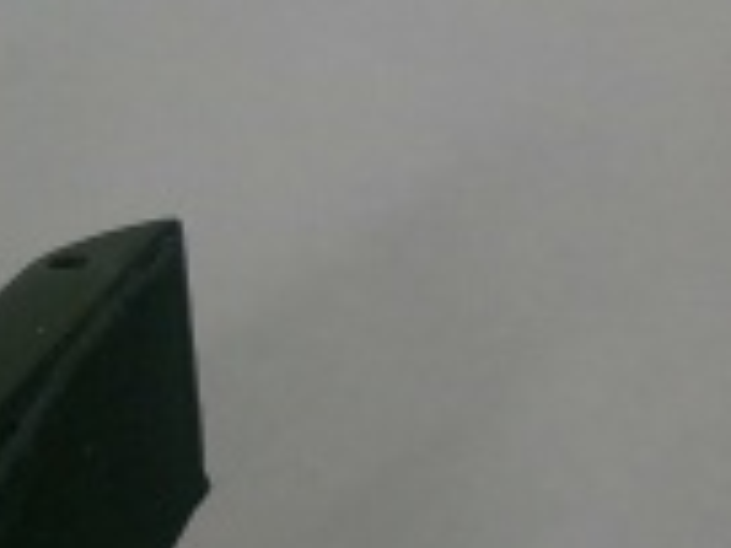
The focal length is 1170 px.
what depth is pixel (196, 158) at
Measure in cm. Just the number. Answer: 18.7
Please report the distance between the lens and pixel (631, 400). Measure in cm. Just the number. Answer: 18.0
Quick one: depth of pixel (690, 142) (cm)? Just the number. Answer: 20.1
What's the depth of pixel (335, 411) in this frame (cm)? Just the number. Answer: 17.3
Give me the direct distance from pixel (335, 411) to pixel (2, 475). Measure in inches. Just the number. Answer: 4.1
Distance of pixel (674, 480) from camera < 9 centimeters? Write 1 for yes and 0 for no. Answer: 0
